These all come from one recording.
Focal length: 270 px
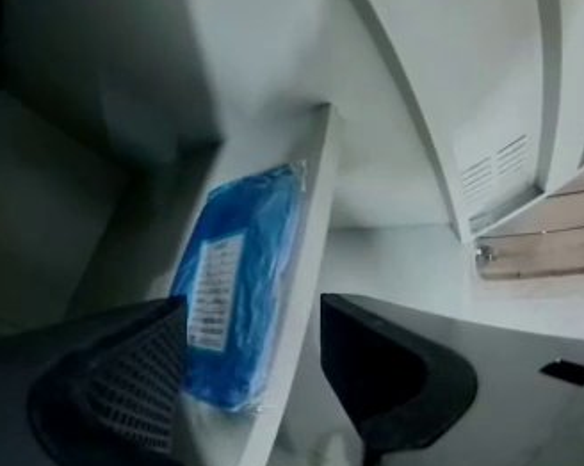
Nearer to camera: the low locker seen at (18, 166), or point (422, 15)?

Point (422, 15).

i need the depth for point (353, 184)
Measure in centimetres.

26.2cm.

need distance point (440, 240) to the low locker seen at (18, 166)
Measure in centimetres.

53.9cm.

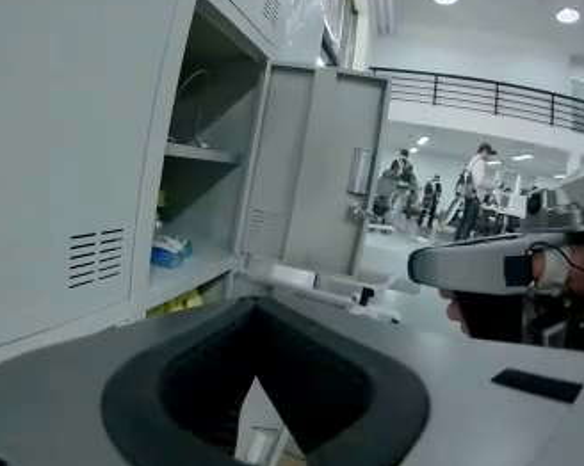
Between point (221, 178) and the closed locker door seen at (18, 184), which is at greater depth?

Point (221, 178).

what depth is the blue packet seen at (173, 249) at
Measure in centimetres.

45.0cm.

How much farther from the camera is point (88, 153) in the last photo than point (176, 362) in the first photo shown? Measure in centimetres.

11.0cm.

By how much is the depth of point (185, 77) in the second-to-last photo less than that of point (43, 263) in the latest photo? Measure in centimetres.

3.2cm.

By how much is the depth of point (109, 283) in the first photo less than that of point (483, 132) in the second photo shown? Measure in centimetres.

523.1cm.

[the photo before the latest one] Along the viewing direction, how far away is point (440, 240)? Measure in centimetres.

30.9cm.

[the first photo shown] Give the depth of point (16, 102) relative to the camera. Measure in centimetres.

21.4cm.

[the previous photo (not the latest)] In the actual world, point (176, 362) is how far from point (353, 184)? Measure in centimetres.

21.9cm.

